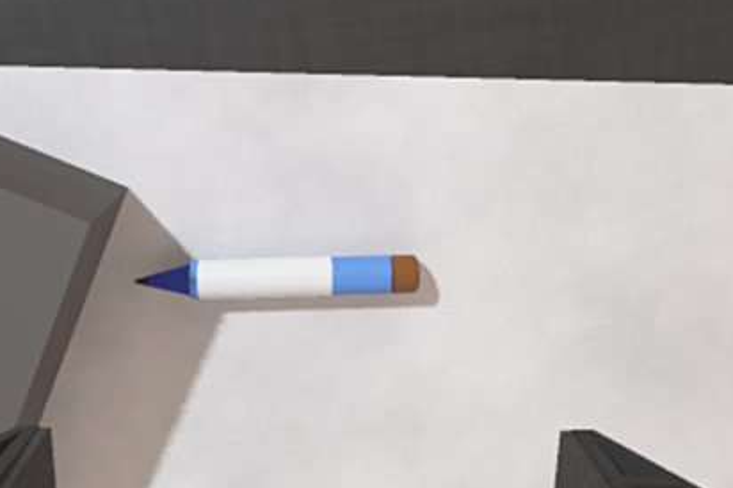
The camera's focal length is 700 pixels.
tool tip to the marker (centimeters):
10
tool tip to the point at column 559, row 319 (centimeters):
14
